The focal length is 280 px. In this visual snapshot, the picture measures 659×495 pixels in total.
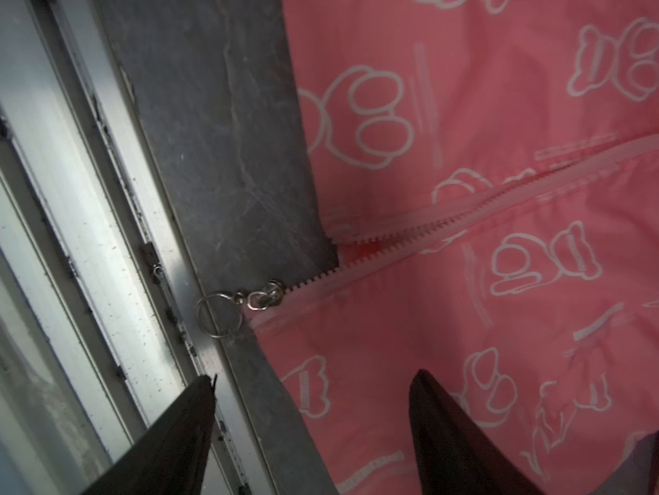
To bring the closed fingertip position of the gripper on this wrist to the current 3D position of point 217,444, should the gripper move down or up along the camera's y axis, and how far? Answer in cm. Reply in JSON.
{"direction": "down", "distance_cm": 3.9}

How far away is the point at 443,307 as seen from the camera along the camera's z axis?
0.148 m

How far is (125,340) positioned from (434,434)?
0.390 ft

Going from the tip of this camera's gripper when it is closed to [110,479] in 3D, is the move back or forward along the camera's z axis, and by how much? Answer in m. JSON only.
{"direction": "back", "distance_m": 0.040}

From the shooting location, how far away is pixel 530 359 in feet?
0.568

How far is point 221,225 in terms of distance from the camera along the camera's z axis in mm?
114

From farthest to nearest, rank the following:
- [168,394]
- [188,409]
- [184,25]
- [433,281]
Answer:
[433,281] > [168,394] > [184,25] > [188,409]

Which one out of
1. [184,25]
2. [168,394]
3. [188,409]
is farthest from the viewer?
[168,394]

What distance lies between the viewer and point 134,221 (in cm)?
10.4

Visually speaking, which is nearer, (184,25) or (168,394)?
(184,25)

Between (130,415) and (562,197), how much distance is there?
23.0cm

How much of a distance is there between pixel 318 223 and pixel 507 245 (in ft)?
0.326

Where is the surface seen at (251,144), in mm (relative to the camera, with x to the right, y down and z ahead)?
(-33, -40, 113)

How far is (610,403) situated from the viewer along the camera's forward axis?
19.3cm

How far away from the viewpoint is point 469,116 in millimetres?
129

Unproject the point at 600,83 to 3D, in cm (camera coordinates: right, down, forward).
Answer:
(13.4, -7.6, 14.6)

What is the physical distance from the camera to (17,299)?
0.311ft

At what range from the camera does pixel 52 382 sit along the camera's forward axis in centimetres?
10.2

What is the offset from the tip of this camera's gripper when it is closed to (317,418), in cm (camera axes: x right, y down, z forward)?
(0.0, 3.0, 4.3)

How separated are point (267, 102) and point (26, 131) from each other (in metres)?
0.086

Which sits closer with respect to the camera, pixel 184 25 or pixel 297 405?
pixel 184 25

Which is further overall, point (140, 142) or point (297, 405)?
point (297, 405)

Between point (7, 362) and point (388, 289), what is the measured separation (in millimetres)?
158

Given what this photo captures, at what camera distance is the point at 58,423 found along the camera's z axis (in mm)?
105

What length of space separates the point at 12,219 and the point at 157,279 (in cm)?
5.1

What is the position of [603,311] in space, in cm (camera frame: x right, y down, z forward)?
(16.2, 3.5, 17.8)

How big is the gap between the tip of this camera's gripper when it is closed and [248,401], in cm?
5.2
